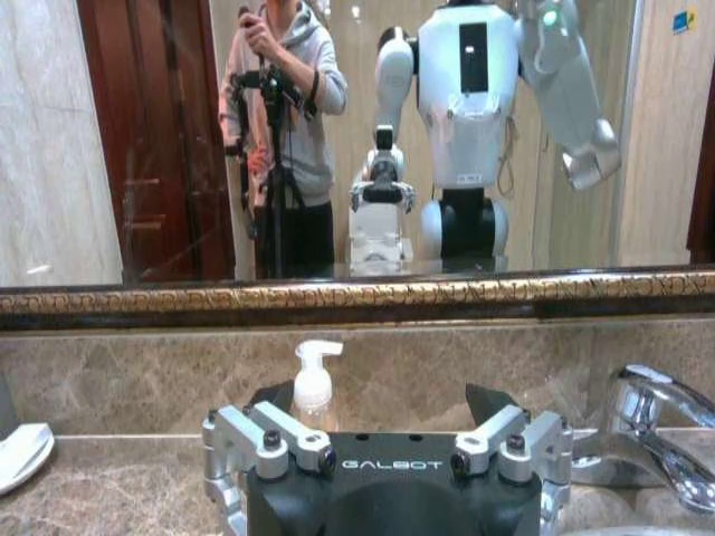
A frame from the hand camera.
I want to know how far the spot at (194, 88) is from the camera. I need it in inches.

56.2 inches from the camera.

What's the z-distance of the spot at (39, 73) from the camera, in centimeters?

Around 71.0 centimeters.

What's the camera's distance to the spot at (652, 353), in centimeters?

Looks like 39.9 centimeters.

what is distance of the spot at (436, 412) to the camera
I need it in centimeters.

I'd estimate 42.6 centimeters.

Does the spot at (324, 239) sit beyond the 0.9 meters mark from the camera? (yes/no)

Yes.

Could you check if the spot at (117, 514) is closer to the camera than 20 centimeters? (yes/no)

No.

